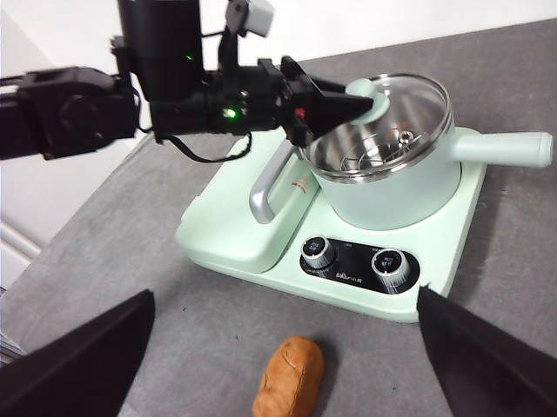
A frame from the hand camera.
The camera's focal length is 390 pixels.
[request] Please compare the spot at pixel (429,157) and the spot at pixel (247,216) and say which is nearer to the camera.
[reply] the spot at pixel (429,157)
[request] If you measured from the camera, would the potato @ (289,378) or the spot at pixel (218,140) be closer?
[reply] the potato @ (289,378)
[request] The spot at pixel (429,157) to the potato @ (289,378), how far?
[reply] 9.7 inches
